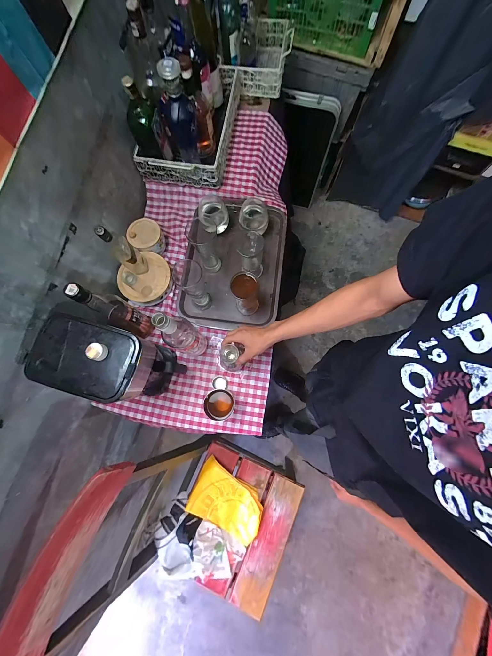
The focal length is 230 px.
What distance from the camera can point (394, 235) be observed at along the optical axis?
1412 mm

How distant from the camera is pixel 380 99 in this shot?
3.216ft

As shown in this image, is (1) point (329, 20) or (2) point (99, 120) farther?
(1) point (329, 20)

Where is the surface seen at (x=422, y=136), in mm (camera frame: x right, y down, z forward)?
(760, -822, 1004)

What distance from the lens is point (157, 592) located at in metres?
1.07

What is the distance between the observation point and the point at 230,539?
783mm

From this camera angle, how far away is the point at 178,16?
694 millimetres

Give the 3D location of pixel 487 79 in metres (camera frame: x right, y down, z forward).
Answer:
(0.794, -0.817, 0.768)

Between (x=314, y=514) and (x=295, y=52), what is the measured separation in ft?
6.54

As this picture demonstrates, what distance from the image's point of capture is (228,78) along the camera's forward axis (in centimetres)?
76.8

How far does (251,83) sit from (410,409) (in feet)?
3.54

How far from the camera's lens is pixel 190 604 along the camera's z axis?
42.61 inches

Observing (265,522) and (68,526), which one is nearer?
(68,526)

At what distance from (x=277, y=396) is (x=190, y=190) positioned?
1083 millimetres

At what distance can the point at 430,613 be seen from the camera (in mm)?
1032

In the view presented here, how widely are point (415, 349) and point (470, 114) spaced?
48.43 inches

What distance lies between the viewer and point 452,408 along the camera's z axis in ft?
0.79

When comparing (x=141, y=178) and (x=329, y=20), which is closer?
(x=141, y=178)

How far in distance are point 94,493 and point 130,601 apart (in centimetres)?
114.5

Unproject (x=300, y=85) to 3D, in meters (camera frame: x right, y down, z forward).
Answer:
(0.231, -1.020, 0.981)

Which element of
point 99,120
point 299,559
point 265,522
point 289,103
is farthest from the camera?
point 299,559

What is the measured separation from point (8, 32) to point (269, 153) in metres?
0.65

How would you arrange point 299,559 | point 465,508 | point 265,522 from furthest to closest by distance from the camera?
point 299,559, point 265,522, point 465,508
